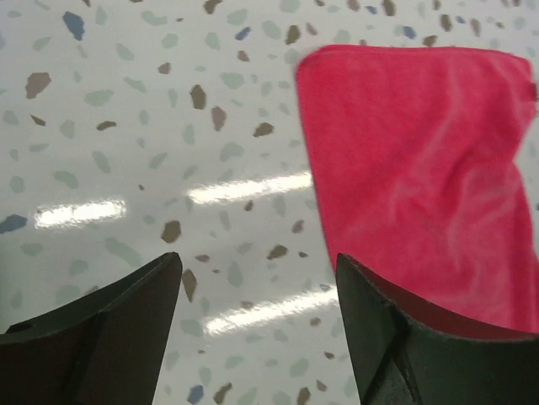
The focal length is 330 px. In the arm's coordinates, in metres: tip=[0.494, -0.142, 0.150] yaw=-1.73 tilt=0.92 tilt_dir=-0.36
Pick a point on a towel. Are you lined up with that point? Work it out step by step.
Towel: pixel (414, 131)
Where the gripper would land, going straight down: (222, 242)
Offset right in the picture ~ 0.189 m
Offset up in the picture ~ 0.108 m
Picture right, in the arm's axes = (cos(yaw), sin(yaw)) = (cos(-1.73), sin(-1.73)) = (-0.159, -0.987)
Picture up, in the arm's axes = (-sin(yaw), cos(yaw)) = (0.987, -0.159)
Move = offset right * picture right + offset up * picture up = 0.189 * (-0.159, -0.987) + 0.108 * (0.987, -0.159) = (0.077, -0.204) m
Goal = tip + move = (0.494, -0.142) + (0.077, -0.204) = (0.571, -0.346) m
Length of the move = sqrt(0.077**2 + (-0.204)**2) = 0.218 m
Lined up (within 0.02 m)? 0.218 >= 0.02, so no
